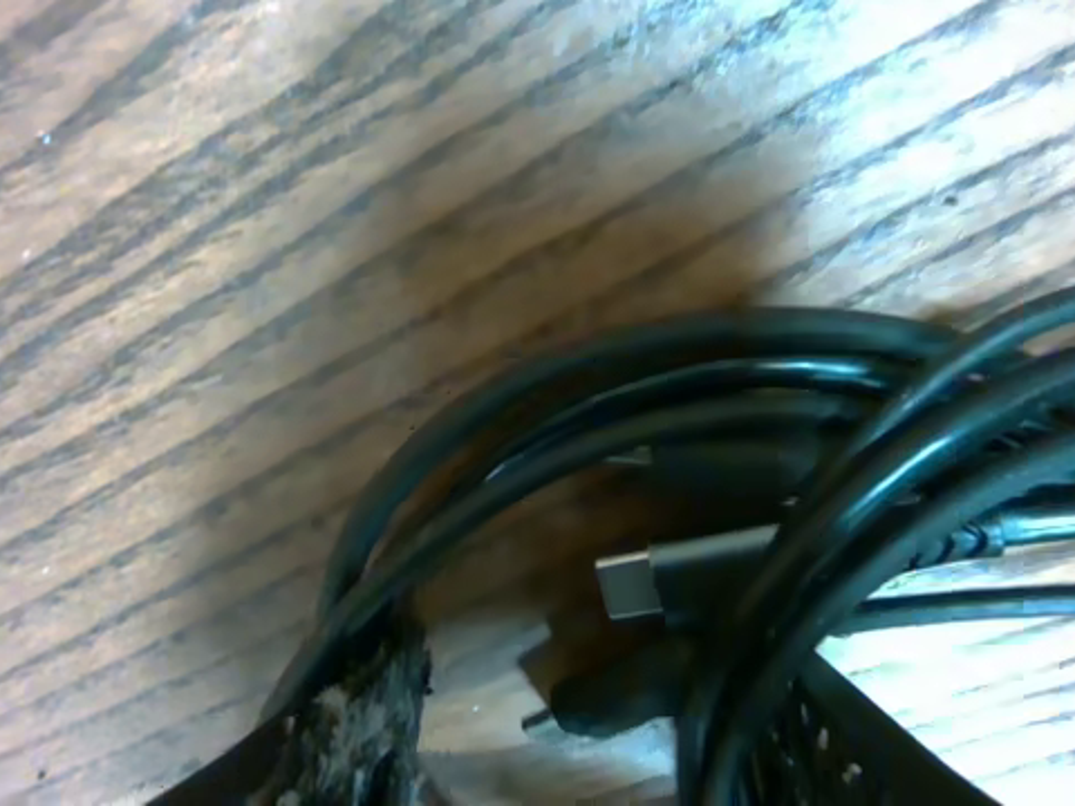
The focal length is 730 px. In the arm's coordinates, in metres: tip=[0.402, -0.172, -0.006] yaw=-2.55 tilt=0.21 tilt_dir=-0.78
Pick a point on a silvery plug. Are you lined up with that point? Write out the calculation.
Silvery plug: at (661, 580)
Going straight down, the gripper lands at: (588, 661)
Offset right in the picture ≈ 0.009 m
Offset up in the picture ≈ 0.015 m
Picture right, in the arm's axes = (cos(yaw), sin(yaw)) = (cos(-2.55), sin(-2.55)) = (-0.830, -0.558)
Picture up, in the arm's axes = (-sin(yaw), cos(yaw)) = (0.558, -0.830)
Move = offset right × picture right + offset up × picture up = 0.009 × (-0.830, -0.558) + 0.015 × (0.558, -0.830) = (0.001, -0.017) m
Goal = tip + move = (0.402, -0.172) + (0.001, -0.017) = (0.403, -0.189) m
Distance to move = √(0.001² + (-0.017)²) = 0.017 m
Lined up (within 0.02 m)? 0.017 < 0.02, so yes
